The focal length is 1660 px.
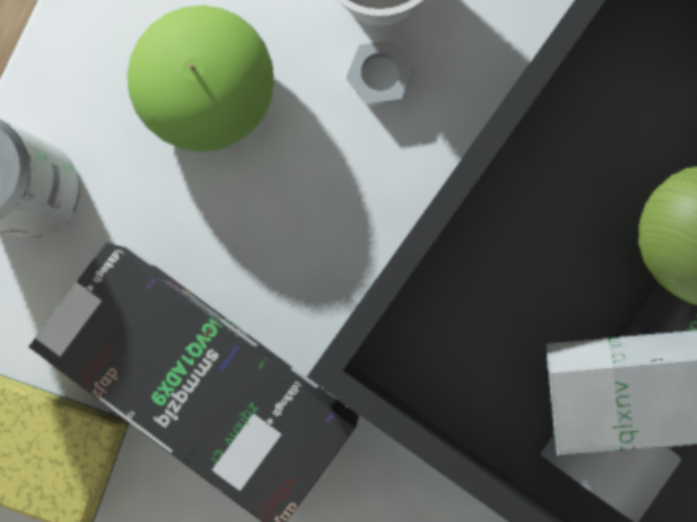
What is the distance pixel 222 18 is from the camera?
848 mm

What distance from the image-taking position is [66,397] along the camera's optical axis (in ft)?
2.960

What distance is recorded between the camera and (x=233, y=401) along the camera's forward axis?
812 mm

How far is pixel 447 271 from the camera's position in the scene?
0.896m

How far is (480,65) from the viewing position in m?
0.902

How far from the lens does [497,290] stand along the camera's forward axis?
0.895 m

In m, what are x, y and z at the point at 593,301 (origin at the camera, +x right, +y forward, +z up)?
(0.132, 0.894, -0.022)

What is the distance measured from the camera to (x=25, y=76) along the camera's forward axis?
90.8 cm

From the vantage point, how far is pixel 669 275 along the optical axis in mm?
783

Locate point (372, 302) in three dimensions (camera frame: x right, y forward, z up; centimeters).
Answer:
(1.1, 78.0, -1.9)

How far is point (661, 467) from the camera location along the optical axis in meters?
0.839
